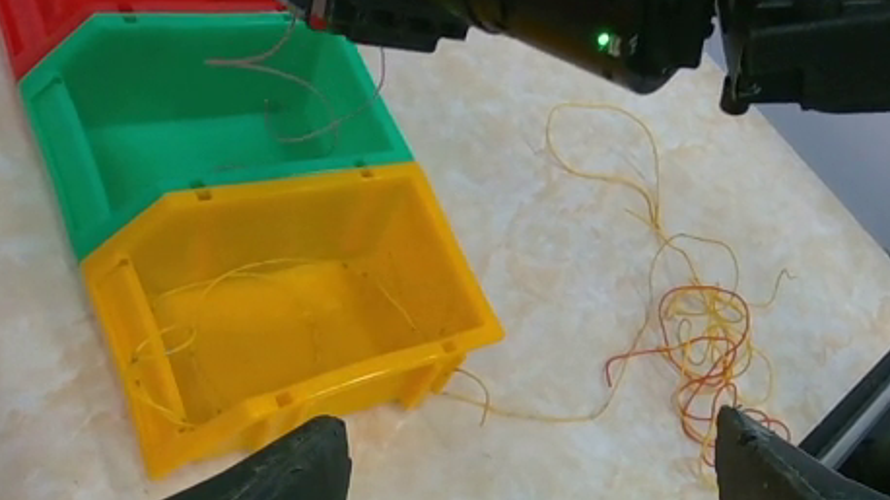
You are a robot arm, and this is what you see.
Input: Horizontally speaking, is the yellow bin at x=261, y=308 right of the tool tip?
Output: no
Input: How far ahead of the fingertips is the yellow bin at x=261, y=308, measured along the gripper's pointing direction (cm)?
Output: 21.2 centimetres
